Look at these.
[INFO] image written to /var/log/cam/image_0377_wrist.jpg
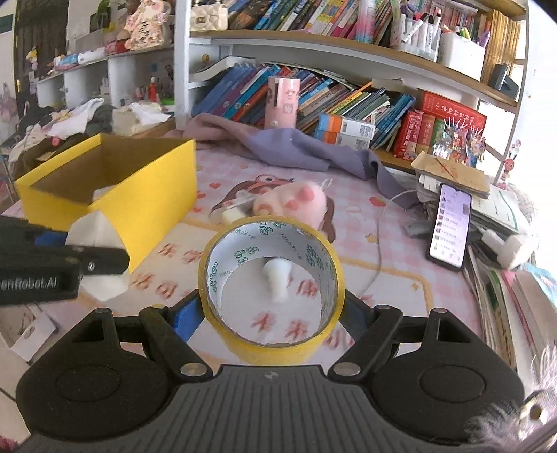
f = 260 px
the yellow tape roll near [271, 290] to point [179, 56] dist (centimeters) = 67
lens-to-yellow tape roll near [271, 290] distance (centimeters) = 30
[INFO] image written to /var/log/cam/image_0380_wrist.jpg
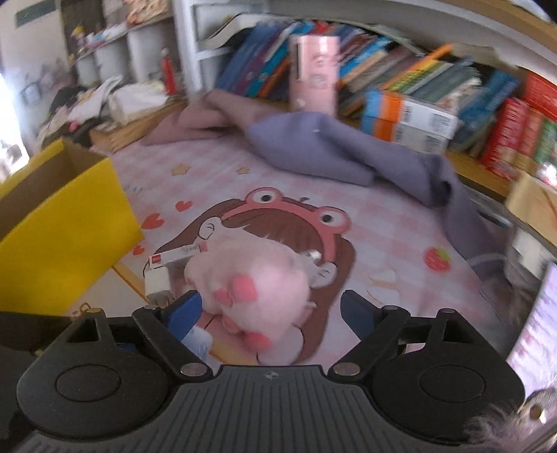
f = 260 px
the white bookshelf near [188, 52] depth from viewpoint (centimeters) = 46
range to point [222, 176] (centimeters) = 39
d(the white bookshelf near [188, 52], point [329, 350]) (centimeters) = 61
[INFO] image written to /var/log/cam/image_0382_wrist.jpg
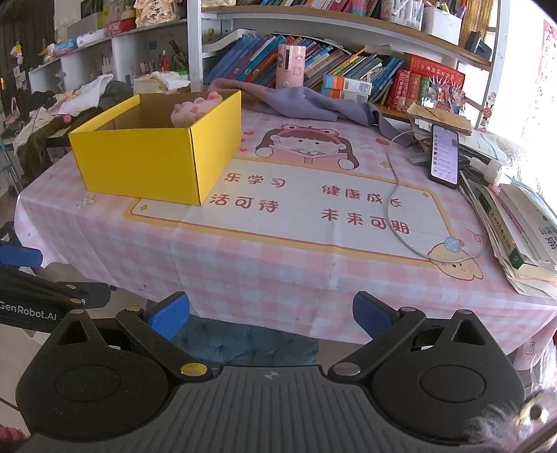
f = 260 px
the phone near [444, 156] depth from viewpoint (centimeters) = 46
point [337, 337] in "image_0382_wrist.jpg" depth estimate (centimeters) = 39
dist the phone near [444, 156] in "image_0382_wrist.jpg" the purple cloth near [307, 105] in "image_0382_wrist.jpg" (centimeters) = 37
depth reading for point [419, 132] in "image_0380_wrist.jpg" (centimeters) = 33
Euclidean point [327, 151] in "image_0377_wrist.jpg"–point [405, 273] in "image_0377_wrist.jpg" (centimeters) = 34
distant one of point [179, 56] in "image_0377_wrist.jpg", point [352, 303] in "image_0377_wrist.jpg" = point [179, 56] in "image_0377_wrist.jpg"
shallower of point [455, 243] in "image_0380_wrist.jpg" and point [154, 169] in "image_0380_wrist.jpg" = point [455, 243] in "image_0380_wrist.jpg"
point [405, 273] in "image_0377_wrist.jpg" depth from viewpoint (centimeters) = 34
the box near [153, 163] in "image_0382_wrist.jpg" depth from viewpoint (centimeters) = 32
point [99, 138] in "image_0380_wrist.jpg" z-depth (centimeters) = 50
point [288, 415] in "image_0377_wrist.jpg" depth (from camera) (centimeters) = 4
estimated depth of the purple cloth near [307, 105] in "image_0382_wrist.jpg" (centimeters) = 62
